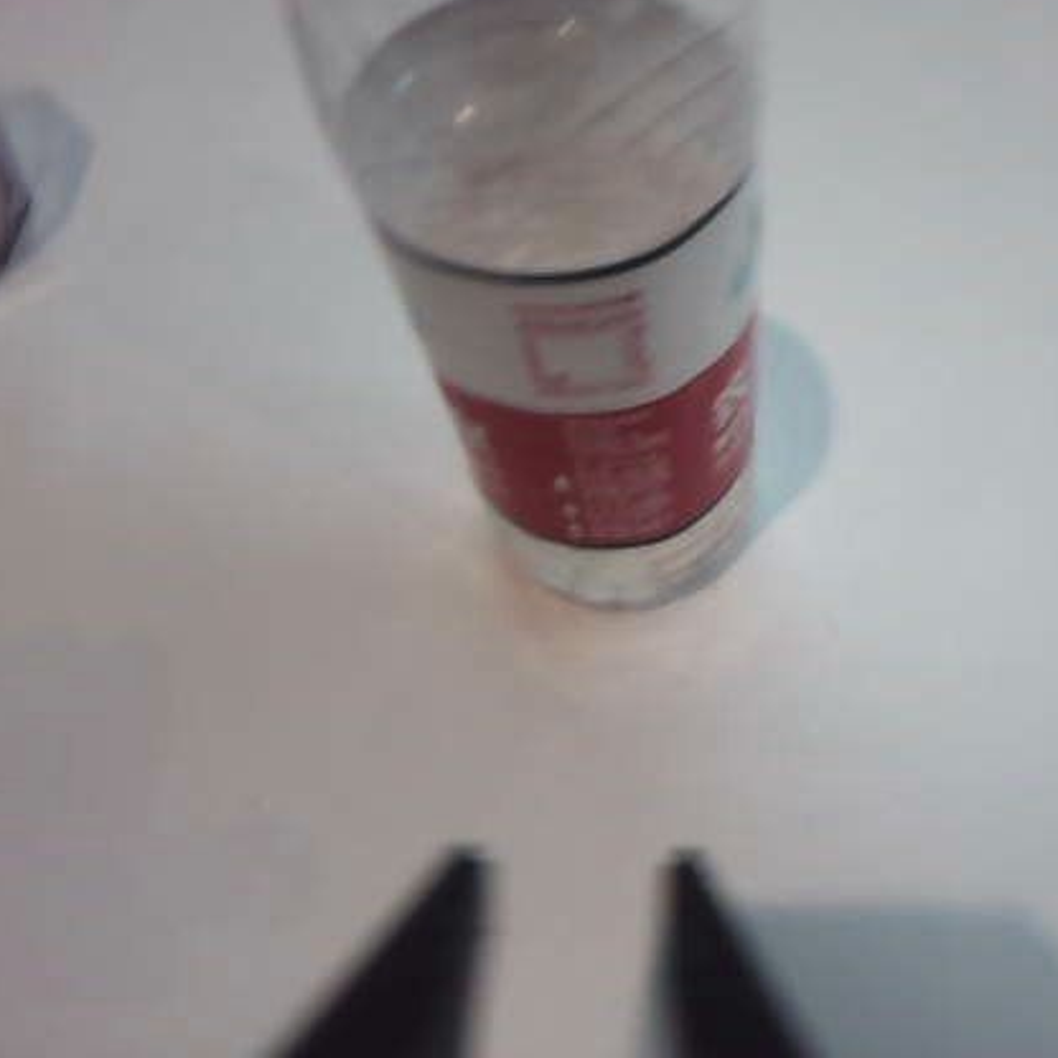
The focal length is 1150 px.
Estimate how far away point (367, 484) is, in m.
0.289
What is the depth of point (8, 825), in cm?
25.0
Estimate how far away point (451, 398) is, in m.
0.203
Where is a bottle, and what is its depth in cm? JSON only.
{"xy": [520, 8], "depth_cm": 15.1}
